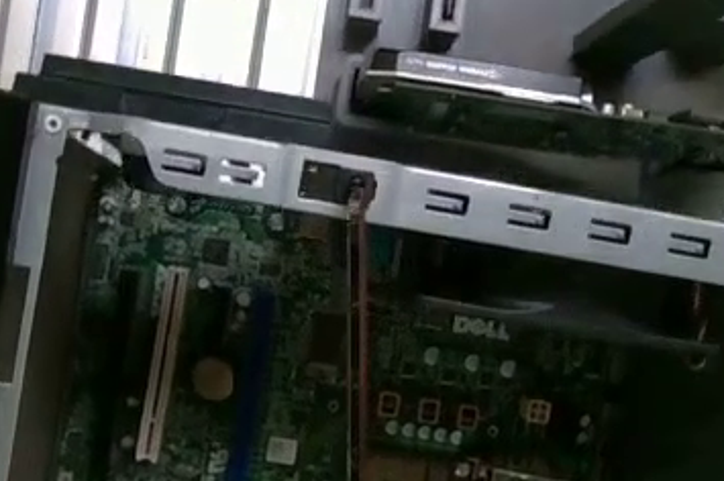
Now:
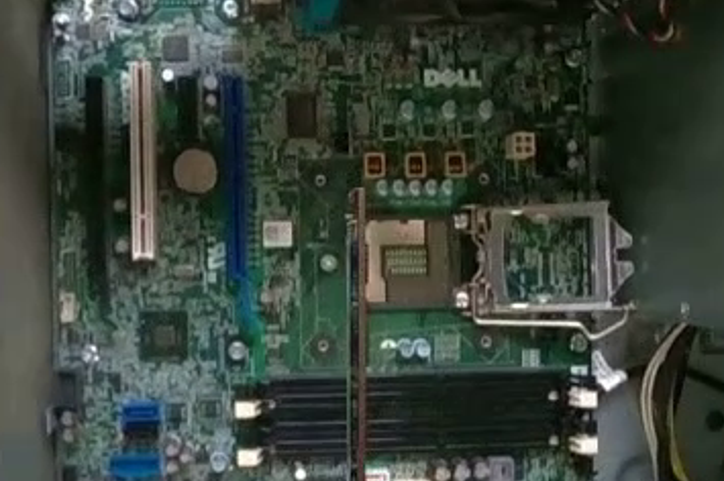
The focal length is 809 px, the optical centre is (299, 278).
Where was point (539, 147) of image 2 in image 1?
[553, 414]
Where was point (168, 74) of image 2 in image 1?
[204, 282]
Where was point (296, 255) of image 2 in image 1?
[296, 474]
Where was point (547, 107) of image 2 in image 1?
[568, 370]
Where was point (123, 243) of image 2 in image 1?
[129, 440]
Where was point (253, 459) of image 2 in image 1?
out of view
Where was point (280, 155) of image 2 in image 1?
[298, 375]
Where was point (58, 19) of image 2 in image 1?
[105, 202]
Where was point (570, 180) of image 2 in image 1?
[576, 449]
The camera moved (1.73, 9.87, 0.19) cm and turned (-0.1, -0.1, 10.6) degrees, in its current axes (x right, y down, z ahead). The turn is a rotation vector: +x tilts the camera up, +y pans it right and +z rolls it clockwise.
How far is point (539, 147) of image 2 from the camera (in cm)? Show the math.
Same point in image 1: (553, 414)
Lens distortion: small
Without the rotation = (553, 414) rotated by (0.1, 0.1, -10.6) degrees = (575, 363)
Disparity in y = 363 - 147 = 216 px
Pixels from centre = 363 - 278 = 85 px
Depth = (focal length × move down - pixels from centre × move ahead) / disparity = (809 × 9.87 - 85 × 0.19) / 216 = (7984.83 - 16.15) / 216 = 7968.68 / 216 = 36.9 cm
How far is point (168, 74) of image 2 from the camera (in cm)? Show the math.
Same point in image 1: (204, 282)
Lens distortion: small
Without the rotation = (204, 282) rotated by (0.1, 0.1, -10.6) degrees = (208, 298)
Disparity in y = 298 - 74 = 224 px
Pixels from centre = 298 - 278 = 20 px
Depth = (focal length × move down - pixels from centre × move ahead) / disparity = (809 × 9.87 - 20 × 0.19) / 224 = (7984.83 - 3.8) / 224 = 7981.03 / 224 = 35.6 cm
